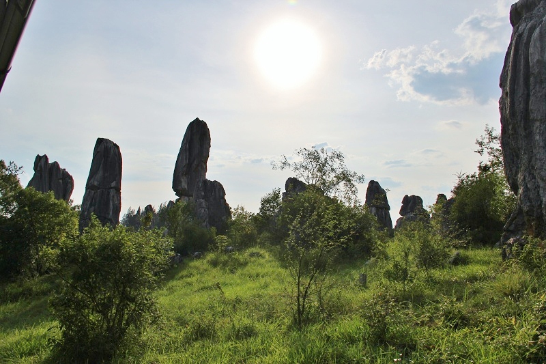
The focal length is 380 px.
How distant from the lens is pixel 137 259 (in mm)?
6590

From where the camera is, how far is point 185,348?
6590 millimetres

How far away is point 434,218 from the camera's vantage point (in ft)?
46.0

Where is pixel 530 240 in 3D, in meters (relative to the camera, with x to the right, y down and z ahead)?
(5.94, 1.34, 8.66)

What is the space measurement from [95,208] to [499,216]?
24.5m

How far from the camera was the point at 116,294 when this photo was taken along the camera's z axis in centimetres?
657

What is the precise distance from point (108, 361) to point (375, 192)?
1336 inches

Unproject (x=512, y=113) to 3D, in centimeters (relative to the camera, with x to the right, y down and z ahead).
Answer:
(656, -187, 1027)

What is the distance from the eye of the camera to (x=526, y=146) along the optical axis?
31.9ft

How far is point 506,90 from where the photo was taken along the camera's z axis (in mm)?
10812

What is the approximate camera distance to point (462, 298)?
7363 mm

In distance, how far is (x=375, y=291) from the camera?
27.5 feet

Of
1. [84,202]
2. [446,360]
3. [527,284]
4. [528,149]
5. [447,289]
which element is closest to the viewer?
[446,360]

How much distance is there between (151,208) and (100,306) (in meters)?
56.3

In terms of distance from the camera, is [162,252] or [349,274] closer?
[162,252]

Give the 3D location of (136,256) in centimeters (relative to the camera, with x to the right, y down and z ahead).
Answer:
(-241, 131, 661)

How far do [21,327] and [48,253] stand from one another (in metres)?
4.07

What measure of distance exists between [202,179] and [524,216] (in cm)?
2429

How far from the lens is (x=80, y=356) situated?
20.2 ft

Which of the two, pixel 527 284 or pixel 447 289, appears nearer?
pixel 527 284

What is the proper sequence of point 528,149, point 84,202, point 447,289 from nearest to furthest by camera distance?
point 447,289, point 528,149, point 84,202

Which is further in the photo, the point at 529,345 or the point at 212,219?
the point at 212,219

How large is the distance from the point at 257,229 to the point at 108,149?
12661 mm
